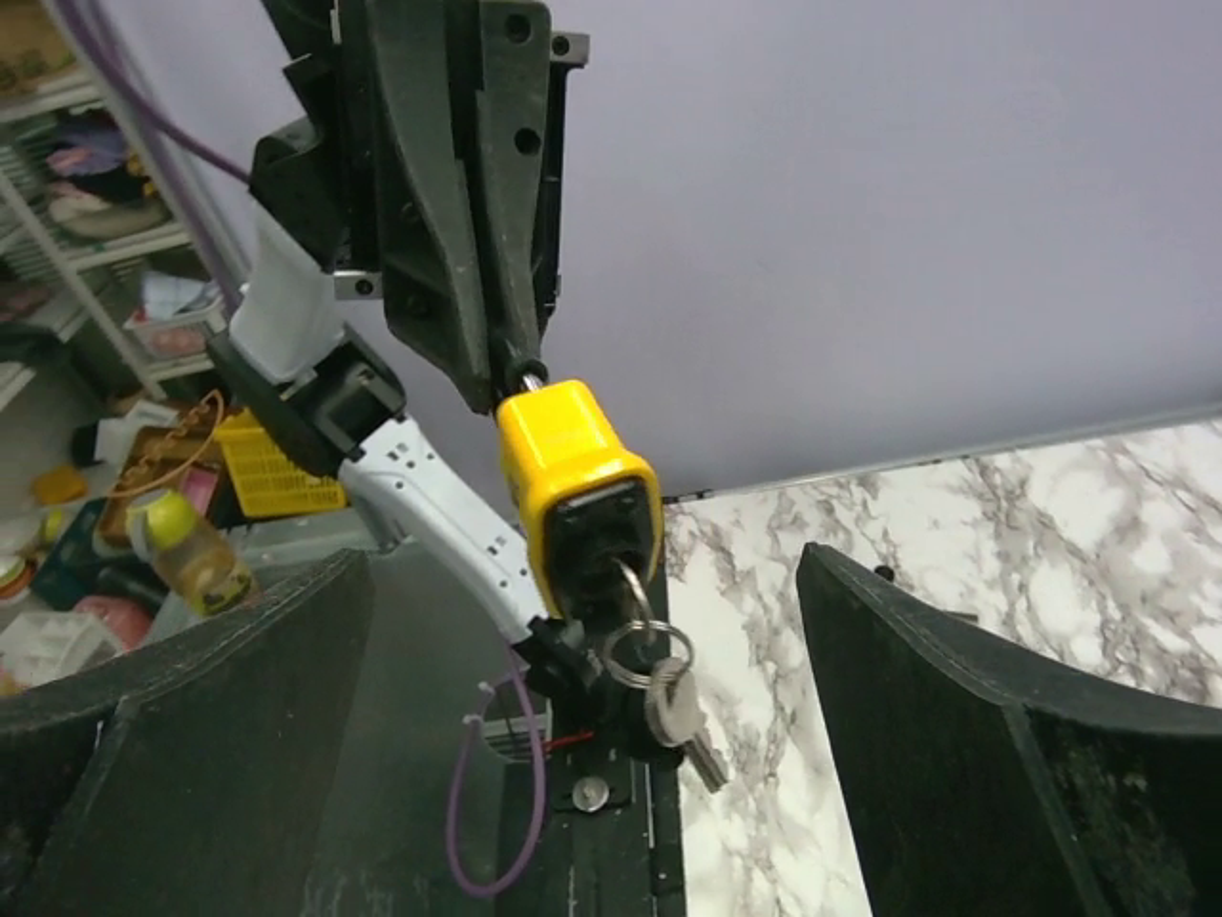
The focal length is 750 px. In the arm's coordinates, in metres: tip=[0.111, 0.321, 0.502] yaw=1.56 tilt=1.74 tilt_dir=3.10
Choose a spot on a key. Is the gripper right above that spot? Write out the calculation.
Key: at (673, 698)
Going straight down, the gripper lands at: (609, 633)
Gap right in the image ≈ 0.011 m
Gap up in the image ≈ -0.005 m
Image right, in the arm's axes = (cos(yaw), sin(yaw)) = (cos(1.56), sin(1.56)) = (0.011, 1.000)
Image up, in the arm's axes = (-sin(yaw), cos(yaw)) = (-1.000, 0.011)
Move = gap right × image right + gap up × image up = 0.011 × (0.011, 1.000) + (-0.005) × (-1.000, 0.011) = (0.005, 0.011) m
Target = tip + move = (0.111, 0.321) + (0.005, 0.011) = (0.116, 0.332) m
Distance to move = √(0.005² + 0.011²) = 0.012 m
Lined up (within 0.02 m)? 0.012 < 0.02, so yes
